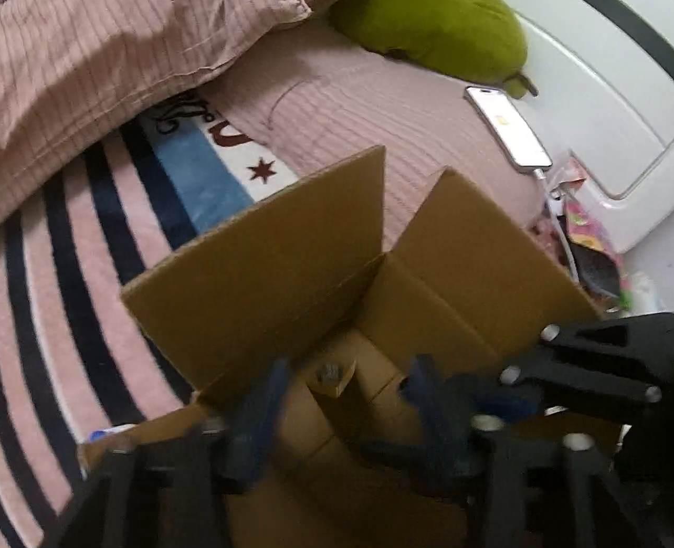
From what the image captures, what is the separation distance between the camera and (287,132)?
0.342 m

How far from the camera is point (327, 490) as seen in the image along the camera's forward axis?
20.7 centimetres

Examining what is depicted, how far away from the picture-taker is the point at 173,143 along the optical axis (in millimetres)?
350

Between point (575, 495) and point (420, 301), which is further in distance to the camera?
point (420, 301)

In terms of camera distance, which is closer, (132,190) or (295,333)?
(295,333)

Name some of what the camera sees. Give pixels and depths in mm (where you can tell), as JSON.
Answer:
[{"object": "plain brown cardboard box", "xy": [256, 286], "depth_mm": 134}, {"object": "lime-green plush", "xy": [430, 13], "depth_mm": 336}, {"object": "dusty-pink ribbed quilt", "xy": [104, 34]}, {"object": "blanket", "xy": [62, 260]}]

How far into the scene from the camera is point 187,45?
0.872 ft

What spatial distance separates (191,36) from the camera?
261 mm

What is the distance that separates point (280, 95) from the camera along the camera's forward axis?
0.342m

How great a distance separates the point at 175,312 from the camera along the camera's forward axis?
0.107 metres

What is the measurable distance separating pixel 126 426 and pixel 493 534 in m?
0.260

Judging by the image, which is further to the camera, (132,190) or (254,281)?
(132,190)

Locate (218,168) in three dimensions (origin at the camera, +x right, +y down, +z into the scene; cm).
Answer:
(-13.8, -12.2, 34.2)

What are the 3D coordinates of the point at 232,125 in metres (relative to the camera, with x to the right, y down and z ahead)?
(-0.139, -0.195, 0.378)

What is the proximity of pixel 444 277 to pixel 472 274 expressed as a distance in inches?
0.70

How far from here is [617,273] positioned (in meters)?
0.322

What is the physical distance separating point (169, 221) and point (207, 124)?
16.4 cm

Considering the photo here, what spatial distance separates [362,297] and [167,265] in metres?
0.163
